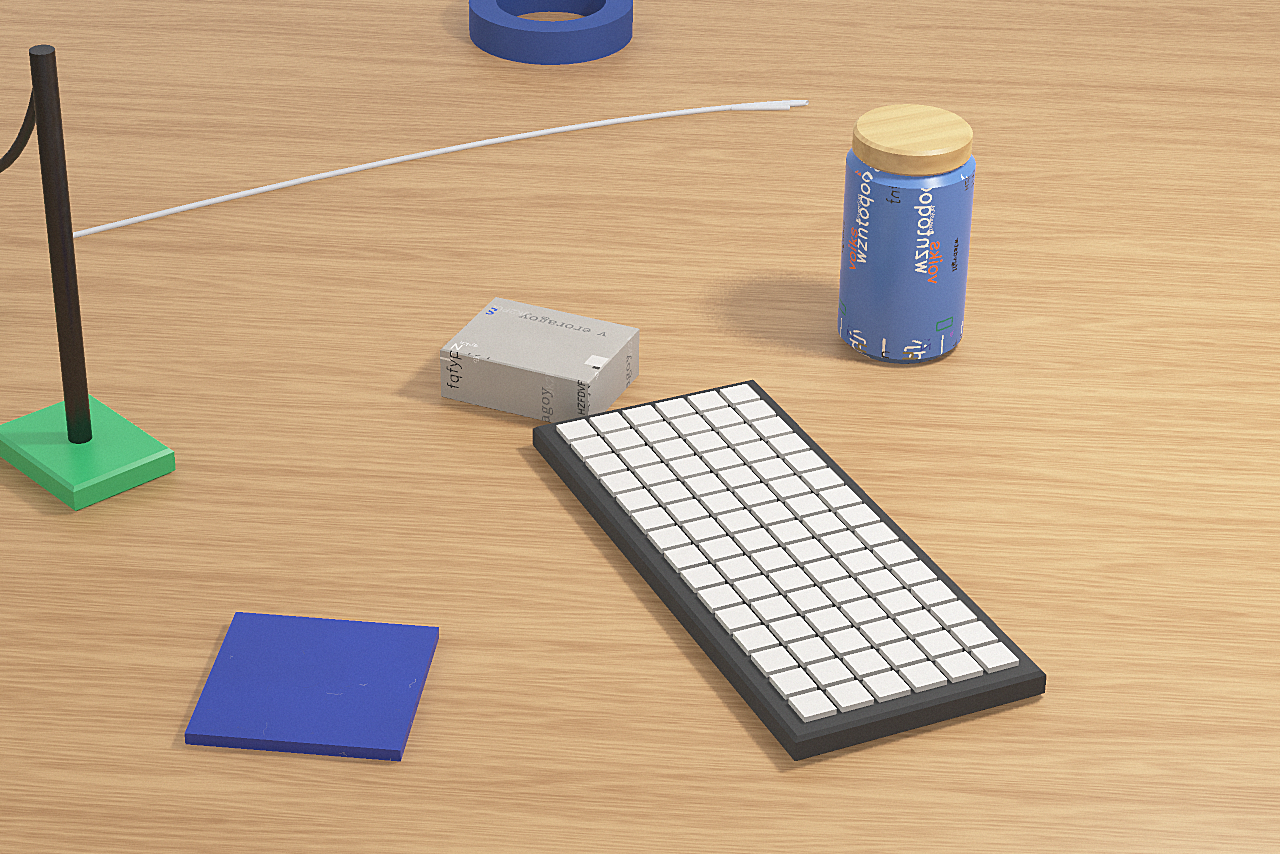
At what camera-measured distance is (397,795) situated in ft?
4.181

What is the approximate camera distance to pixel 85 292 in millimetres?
1678

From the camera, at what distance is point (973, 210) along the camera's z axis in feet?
5.858

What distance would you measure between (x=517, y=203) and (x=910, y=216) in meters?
0.314

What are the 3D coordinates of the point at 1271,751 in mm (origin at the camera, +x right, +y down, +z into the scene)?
(284, 146, 1310)

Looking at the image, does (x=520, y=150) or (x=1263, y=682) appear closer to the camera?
(x=1263, y=682)

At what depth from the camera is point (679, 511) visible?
144.8 centimetres

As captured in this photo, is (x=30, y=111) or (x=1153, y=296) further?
(x=1153, y=296)

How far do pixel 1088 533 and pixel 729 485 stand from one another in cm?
18.3

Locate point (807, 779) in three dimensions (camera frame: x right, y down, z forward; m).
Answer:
(0.074, 0.156, 1.288)

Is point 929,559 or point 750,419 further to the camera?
point 750,419

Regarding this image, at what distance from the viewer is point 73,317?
146.6 centimetres

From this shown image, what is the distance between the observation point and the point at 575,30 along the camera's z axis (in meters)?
1.962

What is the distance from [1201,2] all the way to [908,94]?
0.918 feet

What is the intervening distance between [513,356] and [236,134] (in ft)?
1.299

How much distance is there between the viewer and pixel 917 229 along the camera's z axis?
1568 mm

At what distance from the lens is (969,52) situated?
1999 mm
